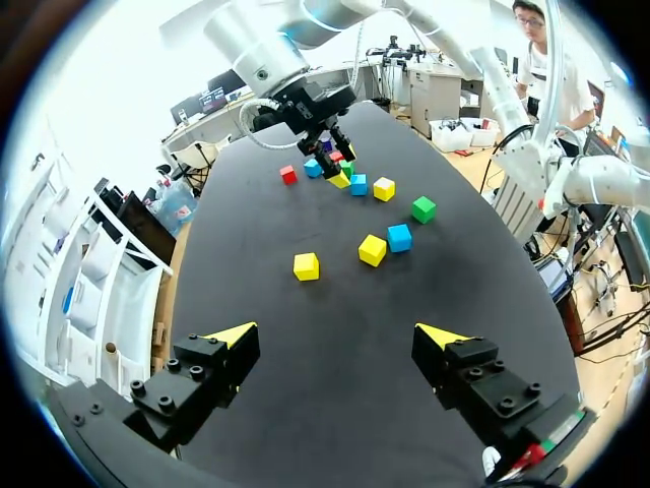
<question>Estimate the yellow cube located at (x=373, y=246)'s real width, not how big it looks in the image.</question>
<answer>38 mm, roughly.</answer>
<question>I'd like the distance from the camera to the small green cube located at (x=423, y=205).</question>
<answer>It's about 334 mm away.</answer>
